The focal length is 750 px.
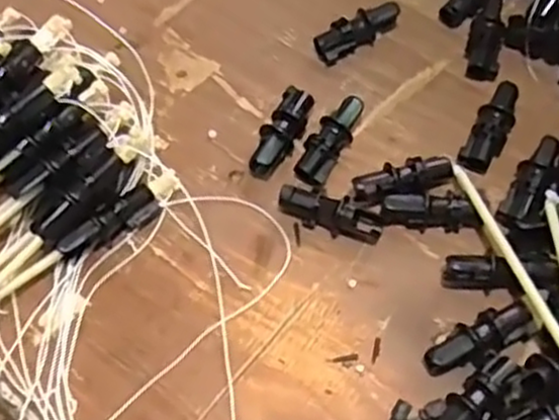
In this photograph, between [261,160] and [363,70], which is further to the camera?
[363,70]

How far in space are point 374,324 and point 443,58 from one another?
0.708ft

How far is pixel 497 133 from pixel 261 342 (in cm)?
20.7

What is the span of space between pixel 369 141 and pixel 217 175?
0.348ft

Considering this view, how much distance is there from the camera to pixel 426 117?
1.703ft

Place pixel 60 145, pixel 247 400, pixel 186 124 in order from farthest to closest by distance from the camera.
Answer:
pixel 186 124 → pixel 60 145 → pixel 247 400

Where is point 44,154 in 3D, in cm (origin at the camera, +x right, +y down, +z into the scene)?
(-14.6, -3.5, 47.6)

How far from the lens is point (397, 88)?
21.02 inches

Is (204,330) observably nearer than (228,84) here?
Yes

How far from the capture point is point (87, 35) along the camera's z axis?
0.56 m

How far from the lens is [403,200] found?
46.6cm

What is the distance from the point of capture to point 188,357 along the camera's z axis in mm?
441

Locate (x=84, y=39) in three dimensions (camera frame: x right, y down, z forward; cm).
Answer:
(-14.4, -12.6, 56.3)

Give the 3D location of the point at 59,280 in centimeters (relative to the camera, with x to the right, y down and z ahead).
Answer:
(-13.4, 4.3, 46.6)

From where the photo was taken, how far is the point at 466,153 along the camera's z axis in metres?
0.49

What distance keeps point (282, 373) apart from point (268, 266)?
69 mm

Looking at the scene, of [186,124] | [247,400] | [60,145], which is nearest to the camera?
[247,400]

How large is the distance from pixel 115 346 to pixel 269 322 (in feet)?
0.30

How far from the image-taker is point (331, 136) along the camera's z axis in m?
0.49

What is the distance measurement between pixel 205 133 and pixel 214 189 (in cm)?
4.8

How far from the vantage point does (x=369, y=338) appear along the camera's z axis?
44.0 centimetres

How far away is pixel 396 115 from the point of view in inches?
20.48
